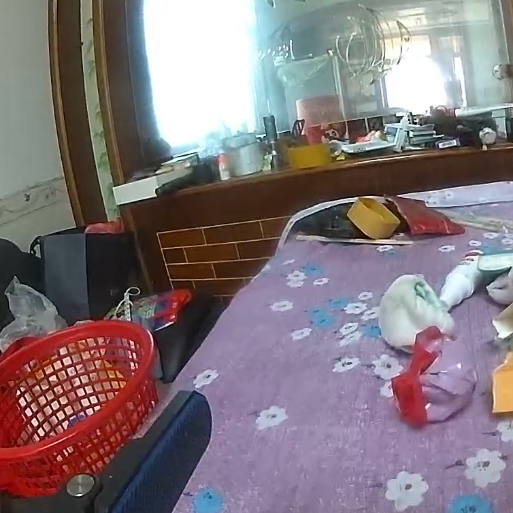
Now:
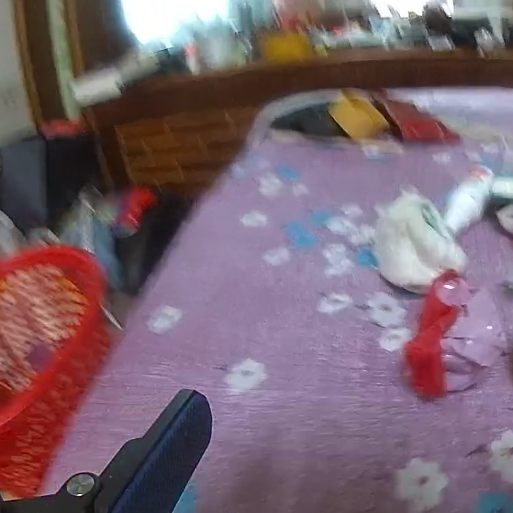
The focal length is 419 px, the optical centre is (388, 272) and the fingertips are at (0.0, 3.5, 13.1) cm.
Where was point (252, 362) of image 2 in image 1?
[276, 409]
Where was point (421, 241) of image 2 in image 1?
[413, 309]
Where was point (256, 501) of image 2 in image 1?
[270, 505]
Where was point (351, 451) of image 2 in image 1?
[350, 468]
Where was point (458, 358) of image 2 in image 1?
[434, 389]
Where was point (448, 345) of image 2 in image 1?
[426, 379]
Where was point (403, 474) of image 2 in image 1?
[392, 483]
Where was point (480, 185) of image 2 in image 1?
[471, 264]
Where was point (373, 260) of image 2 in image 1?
[378, 331]
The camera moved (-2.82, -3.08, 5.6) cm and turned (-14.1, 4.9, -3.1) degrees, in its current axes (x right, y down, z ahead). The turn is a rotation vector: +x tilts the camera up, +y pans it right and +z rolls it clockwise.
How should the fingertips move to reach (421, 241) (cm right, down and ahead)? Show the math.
Same point in image 1: (413, 309)
Lens distortion: small
Corrected for the turn = (413, 309) rotated by (14.1, -4.9, 3.1) degrees = (378, 206)
Parallax in x = 378 - 421 = -43 px
Pixels from centre = 378 - 388 = -10 px
Depth = (focal length * move right - pixels from centre * move ahead) / parallax = (419 * (-2.82) - (-10) * 5.6) / (-43) = (-1181.58 - (-56)) / (-43) = -1125.58 / (-43) = 26.2 cm
Right of the camera = (x - centre x) * depth / focal length = (421 - 388) * 26.2 / 419 = 2.1 cm
Down from the camera = (y - centre y) * depth / focal length = (241 - 272) * 26.2 / 419 = -1.9 cm
Offset = (right, down, depth) - fingertips = (2.1, -1.9, 26.2) - (0.0, 3.5, 13.1) = (2.1, -5.4, 13.1) cm
Between the fingers? no
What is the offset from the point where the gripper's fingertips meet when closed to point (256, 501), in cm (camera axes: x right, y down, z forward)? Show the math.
Same point in image 1: (270, 505)
Lens distortion: large, but it mostly cancels out here
Corrected for the turn = (270, 505) rotated by (14.1, -4.9, 3.1) degrees = (235, 382)
Parallax in y = 382 - 501 = -119 px
Pixels from centre = 382 - 272 = 110 px
Depth = (focal length * move down - pixels from centre * move ahead) / parallax = (419 * (-3.08) - 110 * 5.6) / (-119) = (-1290.52 - 616) / (-119) = -1906.52 / (-119) = 16.0 cm
Right of the camera ≈ -6.0 cm
Down from the camera ≈ 10.2 cm
Offset = (right, down, depth) - fingertips = (-6.0, 10.2, 16.0) - (0.0, 3.5, 13.1) = (-6.0, 6.7, 2.9) cm
Between the fingers? no
